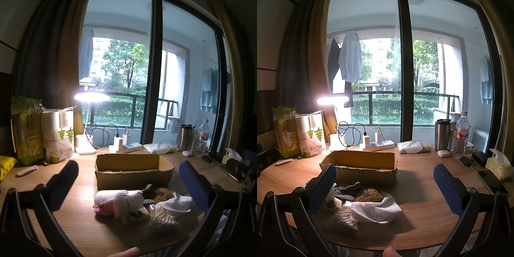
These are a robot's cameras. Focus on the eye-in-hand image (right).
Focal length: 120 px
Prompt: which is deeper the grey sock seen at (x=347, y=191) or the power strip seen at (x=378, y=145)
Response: It would be the power strip.

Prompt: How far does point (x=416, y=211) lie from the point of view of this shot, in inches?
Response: The camera is 10.1 inches from point (x=416, y=211).

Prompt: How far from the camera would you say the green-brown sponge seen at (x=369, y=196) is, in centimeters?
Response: The depth is 28.9 centimeters.

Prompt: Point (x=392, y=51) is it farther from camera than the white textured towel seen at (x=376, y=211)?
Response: Yes.

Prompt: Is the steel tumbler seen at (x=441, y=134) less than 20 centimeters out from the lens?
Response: No.

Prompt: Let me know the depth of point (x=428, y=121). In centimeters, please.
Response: It's about 219.8 centimeters away.

